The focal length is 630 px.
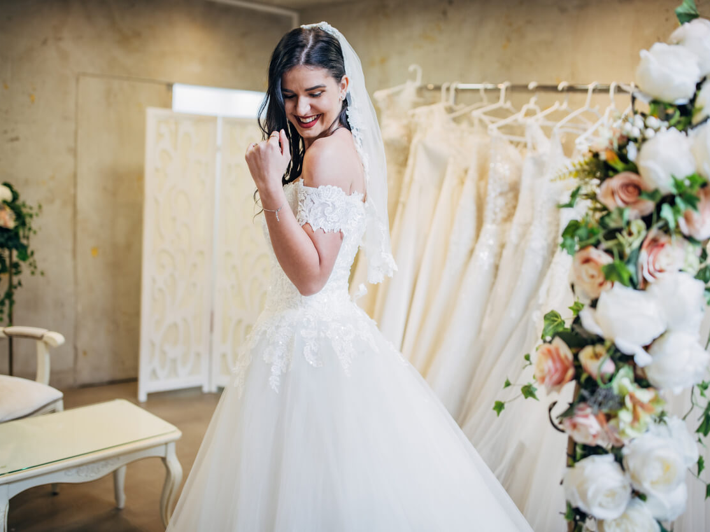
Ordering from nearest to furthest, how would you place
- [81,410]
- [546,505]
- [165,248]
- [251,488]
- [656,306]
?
[656,306], [251,488], [546,505], [81,410], [165,248]

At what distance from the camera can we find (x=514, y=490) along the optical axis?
2.35 metres

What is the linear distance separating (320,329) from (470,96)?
2457 millimetres

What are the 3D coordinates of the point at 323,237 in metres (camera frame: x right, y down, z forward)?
(-0.08, -0.07, 1.51)

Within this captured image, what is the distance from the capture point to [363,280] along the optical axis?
123 inches

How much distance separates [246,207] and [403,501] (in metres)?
3.19

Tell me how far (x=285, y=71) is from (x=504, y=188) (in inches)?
62.6

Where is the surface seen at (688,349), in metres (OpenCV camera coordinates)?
(0.53, 0.13, 1.00)

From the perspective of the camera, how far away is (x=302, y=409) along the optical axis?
4.97ft

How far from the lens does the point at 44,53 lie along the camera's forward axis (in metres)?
4.10

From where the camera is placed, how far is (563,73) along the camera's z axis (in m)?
3.24

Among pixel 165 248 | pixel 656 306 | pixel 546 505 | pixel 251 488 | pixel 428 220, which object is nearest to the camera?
pixel 656 306

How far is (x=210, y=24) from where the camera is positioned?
4612 mm

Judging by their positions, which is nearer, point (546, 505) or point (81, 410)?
point (546, 505)

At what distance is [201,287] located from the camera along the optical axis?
4.36 m

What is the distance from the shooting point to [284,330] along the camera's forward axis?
63.3 inches

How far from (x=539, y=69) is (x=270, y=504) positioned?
2.75 m

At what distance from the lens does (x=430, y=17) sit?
12.9 feet

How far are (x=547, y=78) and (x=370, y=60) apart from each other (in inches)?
56.1

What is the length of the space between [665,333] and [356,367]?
783 mm

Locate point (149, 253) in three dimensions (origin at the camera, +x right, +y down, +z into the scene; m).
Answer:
(-1.36, -0.08, 4.15)

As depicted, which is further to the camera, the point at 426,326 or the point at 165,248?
the point at 165,248

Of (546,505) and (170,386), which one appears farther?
(170,386)
